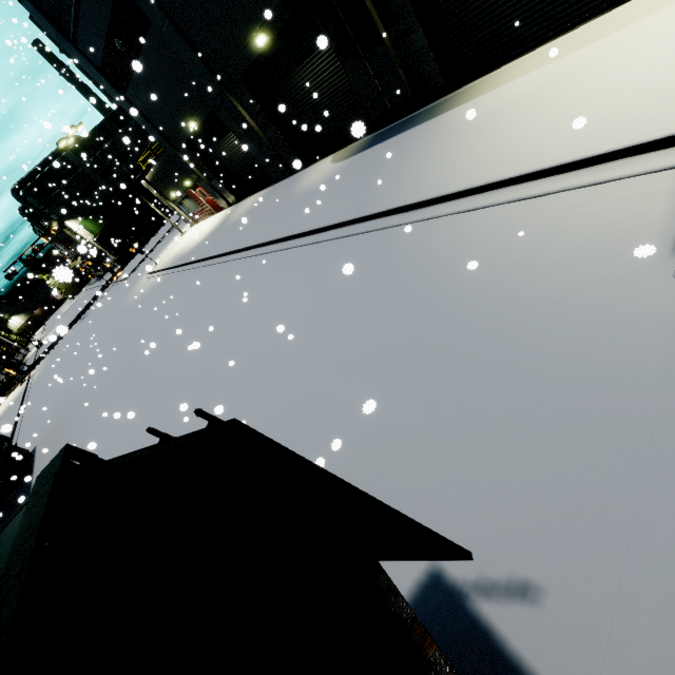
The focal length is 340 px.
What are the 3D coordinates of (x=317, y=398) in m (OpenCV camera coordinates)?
(-0.37, 1.14, 6.32)

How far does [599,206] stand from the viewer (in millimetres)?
4969

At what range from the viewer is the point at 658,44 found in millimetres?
5879

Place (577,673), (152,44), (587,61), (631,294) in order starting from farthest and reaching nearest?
(152,44) → (587,61) → (631,294) → (577,673)

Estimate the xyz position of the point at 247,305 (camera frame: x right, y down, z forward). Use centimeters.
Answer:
(-304, -108, 1136)

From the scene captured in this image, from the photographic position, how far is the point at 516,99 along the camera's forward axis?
7805 mm

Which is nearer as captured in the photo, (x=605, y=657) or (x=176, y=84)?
(x=605, y=657)

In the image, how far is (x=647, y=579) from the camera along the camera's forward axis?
264cm

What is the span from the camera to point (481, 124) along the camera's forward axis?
812 cm

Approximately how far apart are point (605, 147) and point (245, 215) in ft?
55.7

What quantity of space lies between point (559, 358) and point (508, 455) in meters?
1.33

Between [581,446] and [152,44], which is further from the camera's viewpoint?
[152,44]

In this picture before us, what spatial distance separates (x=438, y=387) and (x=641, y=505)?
2.38 meters

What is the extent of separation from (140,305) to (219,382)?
18.7m

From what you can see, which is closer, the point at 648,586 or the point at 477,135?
the point at 648,586

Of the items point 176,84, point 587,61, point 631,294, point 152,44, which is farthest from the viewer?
point 176,84

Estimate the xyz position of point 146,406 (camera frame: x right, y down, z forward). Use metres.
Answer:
(-6.58, 2.38, 11.61)

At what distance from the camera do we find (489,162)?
6.93 m

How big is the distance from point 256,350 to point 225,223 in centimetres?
1526

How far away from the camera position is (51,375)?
31375 millimetres

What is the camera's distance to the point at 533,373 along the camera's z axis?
13.5ft

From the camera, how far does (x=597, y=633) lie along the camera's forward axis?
2.63 meters

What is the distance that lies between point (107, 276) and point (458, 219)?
72.6 metres
